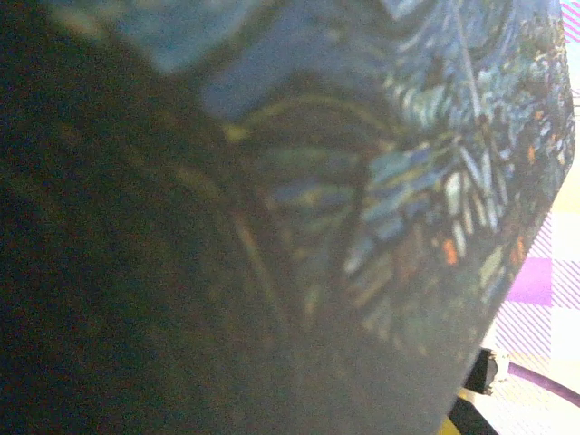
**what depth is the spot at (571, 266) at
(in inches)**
It's roughly 25.1 in from the lens.

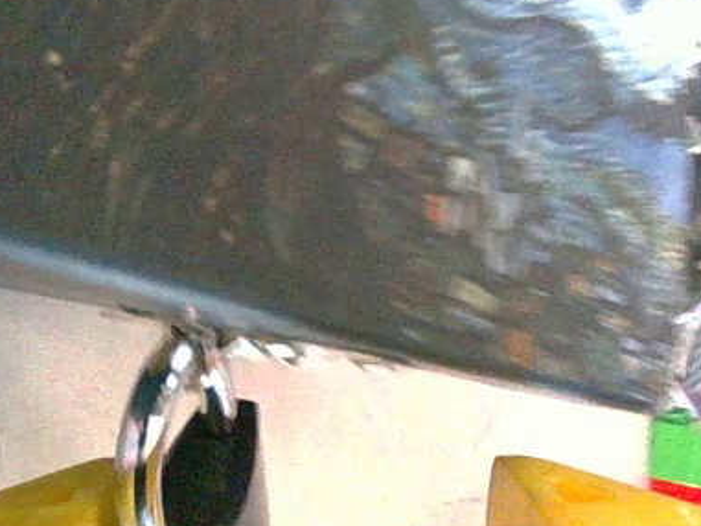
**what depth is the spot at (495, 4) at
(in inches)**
It's roughly 2.9 in from the lens.

